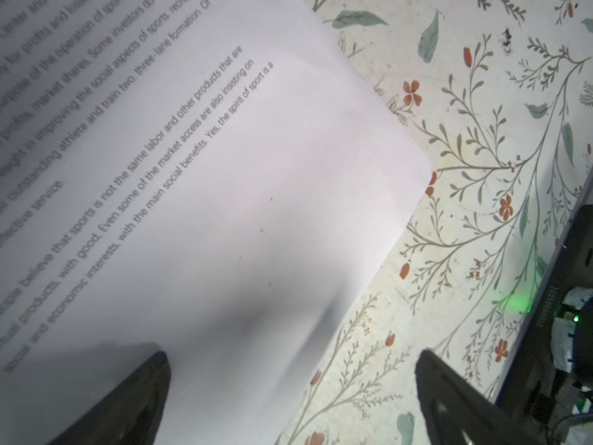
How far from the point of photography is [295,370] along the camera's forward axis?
0.118m

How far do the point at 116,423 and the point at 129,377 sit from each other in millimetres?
13

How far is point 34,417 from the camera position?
0.082 metres

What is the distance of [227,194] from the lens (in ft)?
0.345

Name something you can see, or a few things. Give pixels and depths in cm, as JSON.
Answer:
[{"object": "small LED", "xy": [575, 318], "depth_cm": 17.8}]

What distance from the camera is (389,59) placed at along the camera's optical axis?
13.7 cm

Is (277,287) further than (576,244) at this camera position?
No

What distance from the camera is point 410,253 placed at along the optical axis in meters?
0.144

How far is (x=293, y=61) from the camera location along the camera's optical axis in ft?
0.380

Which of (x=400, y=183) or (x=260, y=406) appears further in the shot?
(x=400, y=183)

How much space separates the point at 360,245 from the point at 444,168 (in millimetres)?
74

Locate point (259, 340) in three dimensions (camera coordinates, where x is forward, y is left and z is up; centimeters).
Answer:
(11.1, 1.7, -4.9)

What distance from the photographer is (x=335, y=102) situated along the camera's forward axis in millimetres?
124

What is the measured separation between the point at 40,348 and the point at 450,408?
13.3cm

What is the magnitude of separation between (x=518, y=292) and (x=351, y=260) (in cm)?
14.6

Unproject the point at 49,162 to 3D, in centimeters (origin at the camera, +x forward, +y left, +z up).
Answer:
(8.3, 8.4, 1.9)

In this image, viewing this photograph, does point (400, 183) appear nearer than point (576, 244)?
Yes

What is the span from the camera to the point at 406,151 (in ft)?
0.466
